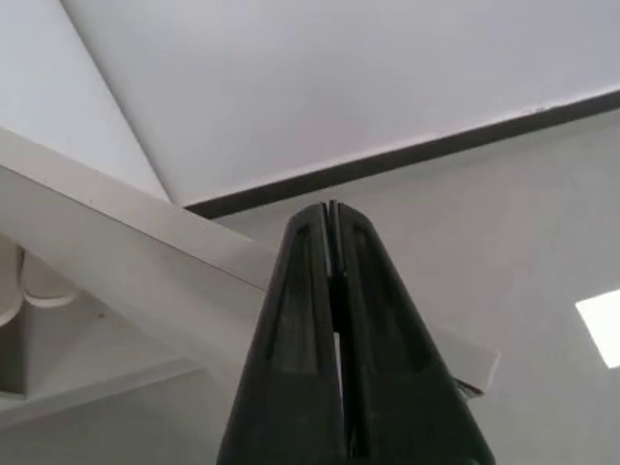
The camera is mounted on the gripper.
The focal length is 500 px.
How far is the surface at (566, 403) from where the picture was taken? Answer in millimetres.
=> About 881 millimetres.
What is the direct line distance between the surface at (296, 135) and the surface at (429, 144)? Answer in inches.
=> They're about 11.6 inches apart.
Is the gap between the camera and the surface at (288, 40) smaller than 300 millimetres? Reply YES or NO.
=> NO
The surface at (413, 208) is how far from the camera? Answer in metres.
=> It's 1.010 metres away.
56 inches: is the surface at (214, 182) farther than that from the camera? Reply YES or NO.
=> NO
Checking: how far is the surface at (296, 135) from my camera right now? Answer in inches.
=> The surface at (296, 135) sits about 36.8 inches away.
